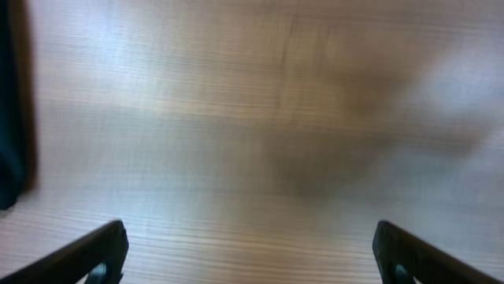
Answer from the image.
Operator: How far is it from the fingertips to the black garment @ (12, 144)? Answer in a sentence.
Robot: Measured at the fingertips, my distance to the black garment @ (12, 144) is 0.271 meters.
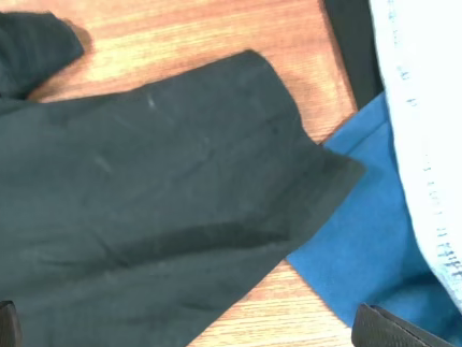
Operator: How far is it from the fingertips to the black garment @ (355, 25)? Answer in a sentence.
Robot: Measured at the fingertips, my distance to the black garment @ (355, 25) is 0.284 meters.
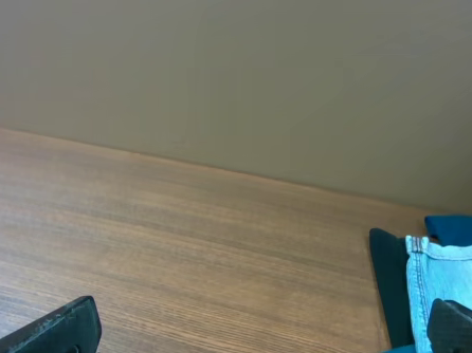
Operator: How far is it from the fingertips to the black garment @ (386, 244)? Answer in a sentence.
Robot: Measured at the fingertips, my distance to the black garment @ (386, 244) is 0.402 meters.
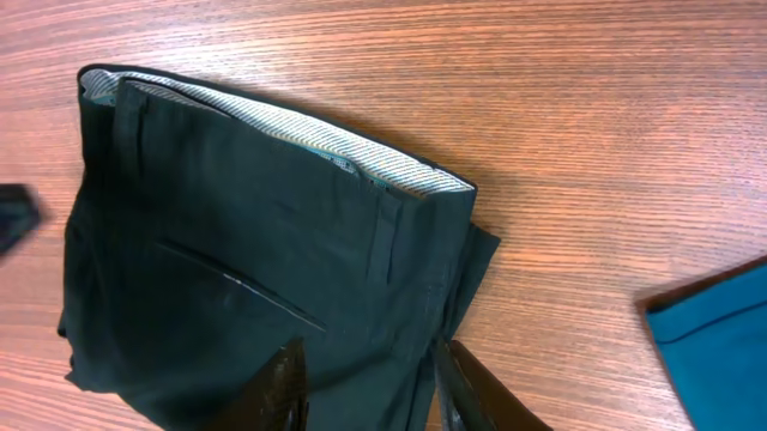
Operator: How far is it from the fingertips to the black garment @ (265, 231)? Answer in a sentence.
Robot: Measured at the fingertips, my distance to the black garment @ (265, 231) is 0.191 meters.
